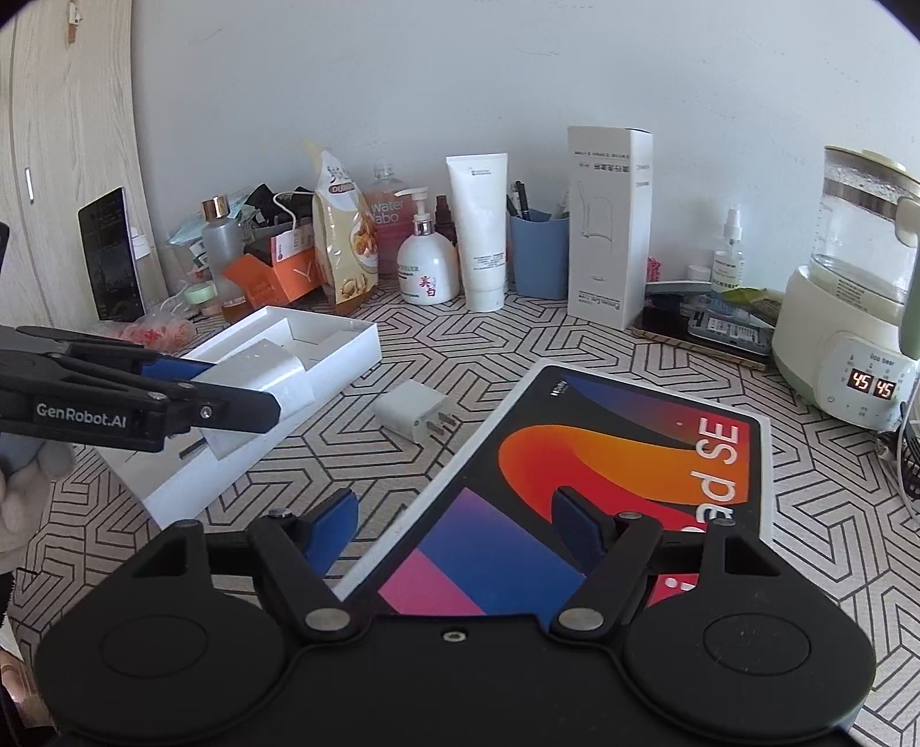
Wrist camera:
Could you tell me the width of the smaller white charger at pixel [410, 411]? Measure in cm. It's about 5.6 centimeters across.
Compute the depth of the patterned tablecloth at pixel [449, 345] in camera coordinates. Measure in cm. Roughly 42.8 centimeters from the viewpoint.
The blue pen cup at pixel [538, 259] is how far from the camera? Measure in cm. Close to 48.4 centimeters.
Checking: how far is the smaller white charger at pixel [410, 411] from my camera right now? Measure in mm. Looks like 298 millimeters.
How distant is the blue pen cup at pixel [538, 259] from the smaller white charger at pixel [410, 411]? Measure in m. roughly 0.287 meters
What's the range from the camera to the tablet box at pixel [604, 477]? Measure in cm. Roughly 20.9 centimeters from the viewpoint.
